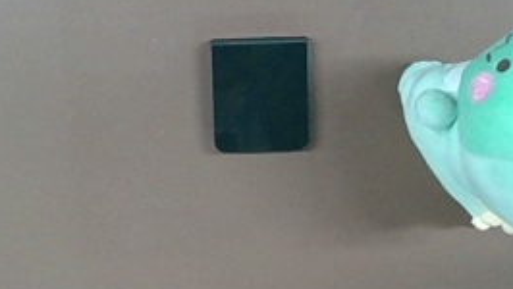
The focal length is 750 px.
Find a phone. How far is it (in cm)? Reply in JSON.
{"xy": [261, 93], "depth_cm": 55.5}
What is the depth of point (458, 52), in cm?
55.3
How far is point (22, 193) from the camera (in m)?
0.584
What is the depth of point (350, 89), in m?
0.562
